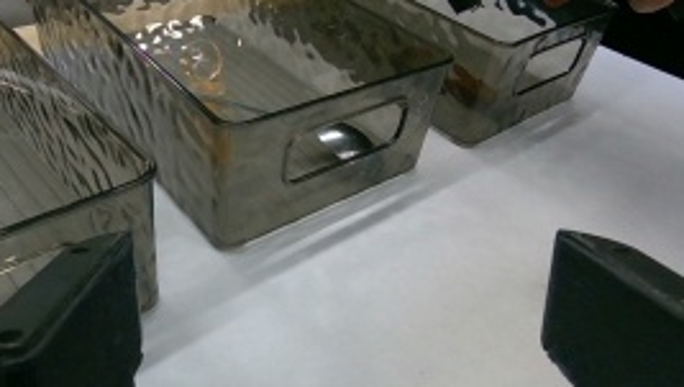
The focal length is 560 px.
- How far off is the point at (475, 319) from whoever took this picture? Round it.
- Approximately 27 centimetres.
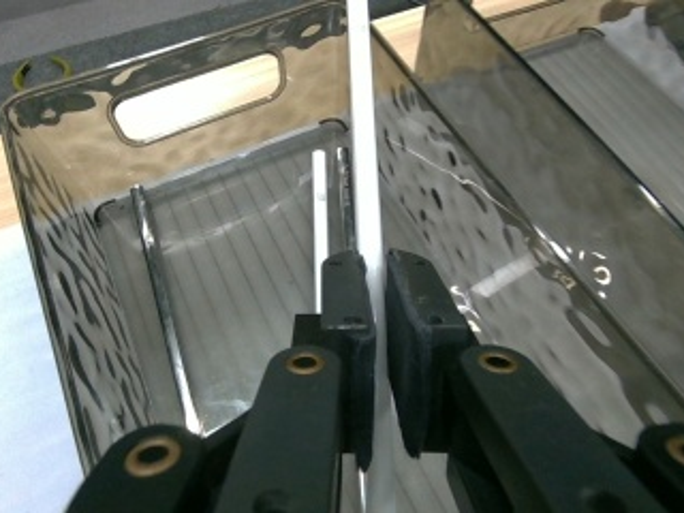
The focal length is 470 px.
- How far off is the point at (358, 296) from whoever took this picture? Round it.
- Approximately 9 centimetres.
